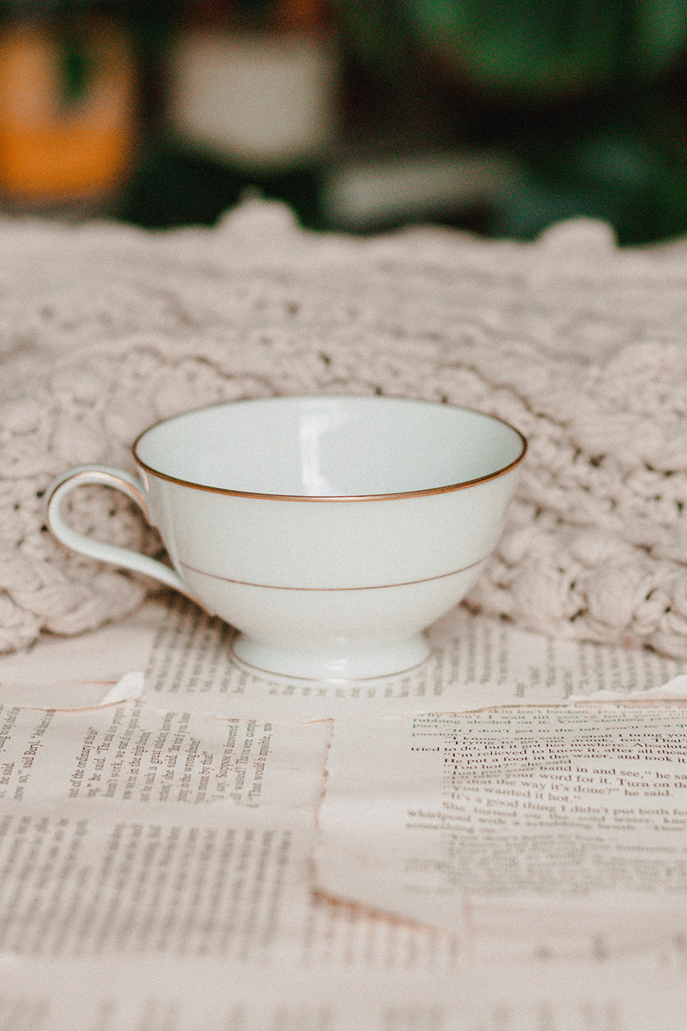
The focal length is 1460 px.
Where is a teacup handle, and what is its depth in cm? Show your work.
Location: (100, 546)
Edges: (61, 476), (185, 594)
Span in pixels = √((185 - 61)² + (594 - 476)²) = 171 px
True span ≈ 4.4 cm
Depth = focal length · true span / span in pixels = 1460 · 4.4 / 171 = 37.6 cm
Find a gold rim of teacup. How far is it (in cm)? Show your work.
Location: (333, 496)
Edges: (135, 459), (524, 456)
Span in pixels = √((524 - 135)² + (459 - 456)²) = 389 px
True span ≈ 9.0 cm
Depth = focal length · true span / span in pixels = 1460 · 9.0 / 389 = 33.8 cm
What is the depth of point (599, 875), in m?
0.294
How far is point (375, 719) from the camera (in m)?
0.350
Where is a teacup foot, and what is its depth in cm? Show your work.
Location: (333, 661)
Edges: (234, 657), (425, 659)
Span in pixels = √((425 - 234)² + (659 - 657)²) = 191 px
True span ≈ 4.8 cm
Depth = focal length · true span / span in pixels = 1460 · 4.8 / 191 = 36.7 cm
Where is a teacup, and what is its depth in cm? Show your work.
Location: (315, 524)
Edges: (47, 519), (501, 524)
Span in pixels = √((501 - 47)² + (524 - 519)²) = 454 px
True span ≈ 11.2 cm
Depth = focal length · true span / span in pixels = 1460 · 11.2 / 454 = 36.0 cm
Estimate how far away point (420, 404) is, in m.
0.396
